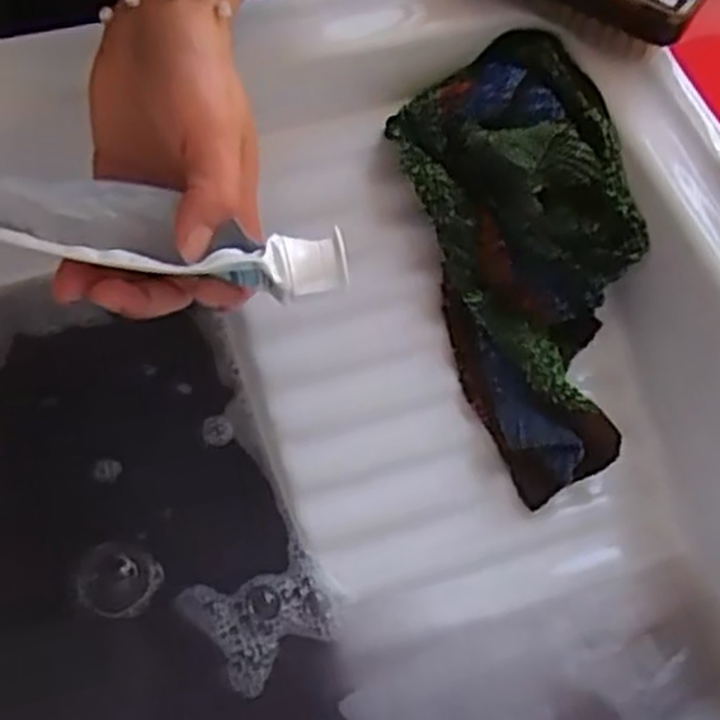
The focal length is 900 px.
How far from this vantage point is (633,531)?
1.556ft

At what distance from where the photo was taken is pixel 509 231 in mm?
453

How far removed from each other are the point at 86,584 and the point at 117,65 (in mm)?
248

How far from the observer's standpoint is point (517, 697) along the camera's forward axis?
0.436 metres

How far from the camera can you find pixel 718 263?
17.03 inches

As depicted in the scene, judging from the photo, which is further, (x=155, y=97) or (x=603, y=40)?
(x=603, y=40)

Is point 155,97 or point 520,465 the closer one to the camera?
point 155,97

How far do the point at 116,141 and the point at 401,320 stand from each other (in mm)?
183

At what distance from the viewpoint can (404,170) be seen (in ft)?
1.565

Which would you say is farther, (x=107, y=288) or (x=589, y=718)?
(x=589, y=718)

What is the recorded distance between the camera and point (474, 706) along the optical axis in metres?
0.432

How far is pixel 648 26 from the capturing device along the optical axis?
1.472ft

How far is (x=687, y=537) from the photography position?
468 mm

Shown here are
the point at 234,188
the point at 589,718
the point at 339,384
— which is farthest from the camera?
the point at 339,384

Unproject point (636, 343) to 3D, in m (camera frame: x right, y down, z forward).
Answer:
(0.147, -0.009, 0.477)

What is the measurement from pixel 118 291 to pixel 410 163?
18.4 centimetres

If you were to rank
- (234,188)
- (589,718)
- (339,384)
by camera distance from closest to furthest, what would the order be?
1. (234,188)
2. (589,718)
3. (339,384)

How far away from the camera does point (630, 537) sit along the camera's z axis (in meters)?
0.473

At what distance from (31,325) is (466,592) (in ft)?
0.918

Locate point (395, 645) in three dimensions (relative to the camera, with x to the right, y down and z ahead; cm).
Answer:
(1.7, 13.9, 44.1)

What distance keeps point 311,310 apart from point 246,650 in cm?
17.6

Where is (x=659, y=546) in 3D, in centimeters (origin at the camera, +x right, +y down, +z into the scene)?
(15.6, 9.7, 47.2)

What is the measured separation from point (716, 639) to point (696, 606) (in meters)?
0.018
